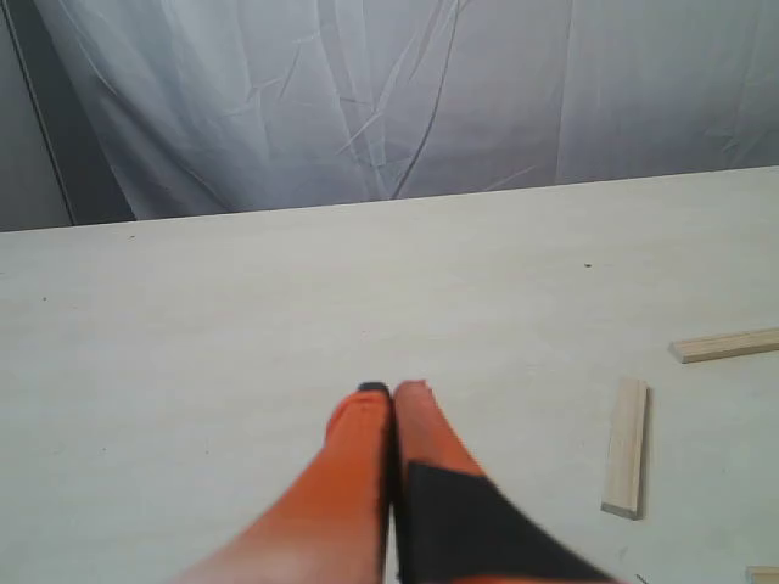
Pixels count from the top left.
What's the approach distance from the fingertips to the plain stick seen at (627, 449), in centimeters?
20.0 centimeters from the fingertips.
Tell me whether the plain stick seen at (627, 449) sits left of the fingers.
No.
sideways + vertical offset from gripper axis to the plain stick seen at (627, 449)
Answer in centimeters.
Move 14.2 centimeters right and 15.9 centimeters down.
